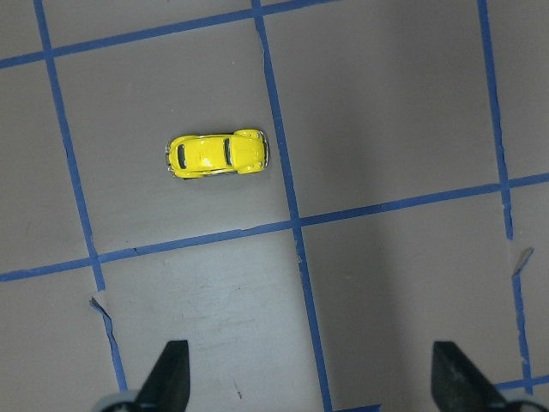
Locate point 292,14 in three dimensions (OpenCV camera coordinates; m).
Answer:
(0.016, -0.210, 0.436)

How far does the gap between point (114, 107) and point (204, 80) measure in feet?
0.353

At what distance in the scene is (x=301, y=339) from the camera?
47.5cm

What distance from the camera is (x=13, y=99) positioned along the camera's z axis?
0.451 metres

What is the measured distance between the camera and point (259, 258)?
1.528 feet

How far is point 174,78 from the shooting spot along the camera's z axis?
0.446 m

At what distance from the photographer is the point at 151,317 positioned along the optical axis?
475mm

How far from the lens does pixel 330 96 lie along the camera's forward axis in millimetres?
445

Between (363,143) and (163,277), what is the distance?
28.0cm

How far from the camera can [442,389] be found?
0.136 m

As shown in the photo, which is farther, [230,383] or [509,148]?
[230,383]

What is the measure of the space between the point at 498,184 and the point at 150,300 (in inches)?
16.80

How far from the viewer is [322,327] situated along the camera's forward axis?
0.473m

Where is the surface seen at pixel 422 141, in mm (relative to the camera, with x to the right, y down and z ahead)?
(163, -72, 448)

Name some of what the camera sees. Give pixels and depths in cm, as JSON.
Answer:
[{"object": "car", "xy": [216, 154], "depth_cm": 42.1}]

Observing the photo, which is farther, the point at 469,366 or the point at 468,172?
the point at 468,172

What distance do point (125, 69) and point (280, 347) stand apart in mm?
368

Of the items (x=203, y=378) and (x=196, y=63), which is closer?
(x=196, y=63)
